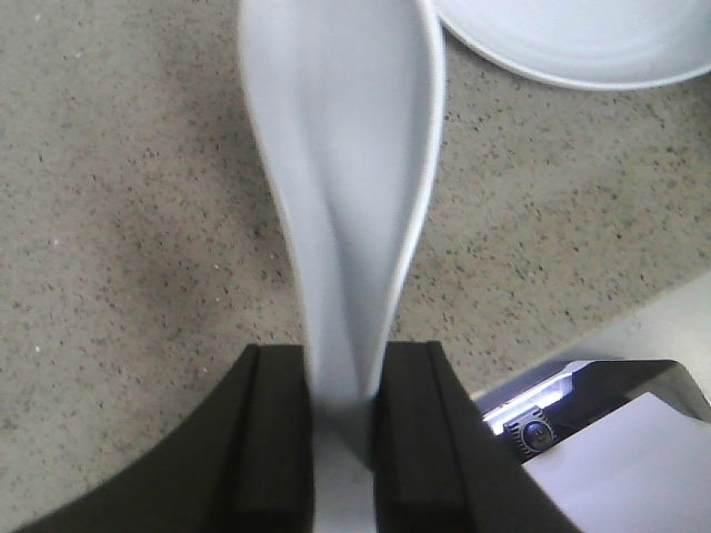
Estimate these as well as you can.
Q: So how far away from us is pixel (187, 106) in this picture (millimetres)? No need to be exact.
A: ~331 mm.
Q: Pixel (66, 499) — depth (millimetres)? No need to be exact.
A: ~287 mm.
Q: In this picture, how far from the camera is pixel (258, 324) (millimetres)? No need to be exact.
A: ~300 mm.
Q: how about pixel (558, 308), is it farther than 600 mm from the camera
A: No.
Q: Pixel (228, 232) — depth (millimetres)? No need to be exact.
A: ~312 mm.
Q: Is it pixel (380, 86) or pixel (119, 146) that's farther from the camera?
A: Pixel (119, 146).
